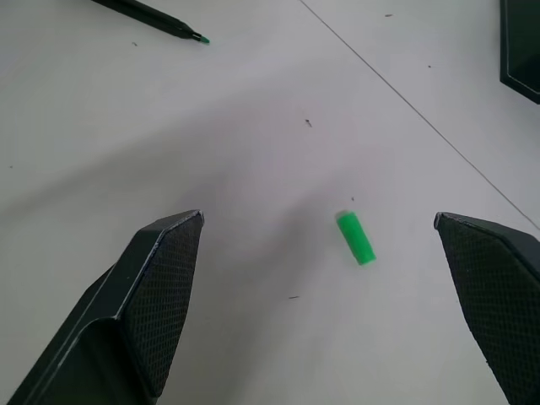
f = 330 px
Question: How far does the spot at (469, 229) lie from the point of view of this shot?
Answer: 85 mm

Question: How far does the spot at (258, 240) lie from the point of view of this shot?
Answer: 196 mm

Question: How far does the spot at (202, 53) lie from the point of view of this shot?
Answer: 248 mm

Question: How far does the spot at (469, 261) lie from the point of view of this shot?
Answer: 84 mm

